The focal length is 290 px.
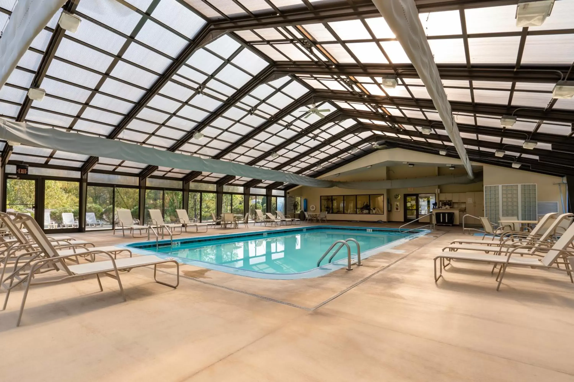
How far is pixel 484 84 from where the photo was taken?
17.6 feet

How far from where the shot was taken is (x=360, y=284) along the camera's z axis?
12.8ft

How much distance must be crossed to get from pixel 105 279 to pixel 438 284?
4.73m

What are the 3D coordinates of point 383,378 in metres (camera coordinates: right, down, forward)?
(0.58, 1.14, 1.73)

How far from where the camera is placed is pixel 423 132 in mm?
9203

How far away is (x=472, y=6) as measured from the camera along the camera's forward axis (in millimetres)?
3475

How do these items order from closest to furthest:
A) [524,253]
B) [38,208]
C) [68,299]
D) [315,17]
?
[68,299], [524,253], [315,17], [38,208]

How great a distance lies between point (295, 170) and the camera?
18.5m

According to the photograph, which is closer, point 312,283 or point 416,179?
point 312,283

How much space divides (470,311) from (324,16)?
4.75 metres

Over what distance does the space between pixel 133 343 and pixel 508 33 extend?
5.54m

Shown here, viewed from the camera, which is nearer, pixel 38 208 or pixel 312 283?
pixel 312 283

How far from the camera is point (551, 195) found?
11.5 meters

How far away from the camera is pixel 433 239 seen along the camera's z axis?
31.0ft

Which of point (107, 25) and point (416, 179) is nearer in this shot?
point (107, 25)

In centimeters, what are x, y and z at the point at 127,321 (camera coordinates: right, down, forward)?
(-145, 119, 261)

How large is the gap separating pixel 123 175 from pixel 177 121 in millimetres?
4687

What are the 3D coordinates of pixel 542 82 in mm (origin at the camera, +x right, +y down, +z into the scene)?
(3947, -1684, 4430)

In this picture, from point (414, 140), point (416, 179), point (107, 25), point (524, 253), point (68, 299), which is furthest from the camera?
point (416, 179)

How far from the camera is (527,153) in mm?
9312

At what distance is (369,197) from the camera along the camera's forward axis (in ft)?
66.6

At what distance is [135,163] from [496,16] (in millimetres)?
12690

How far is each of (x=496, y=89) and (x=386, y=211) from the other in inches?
570
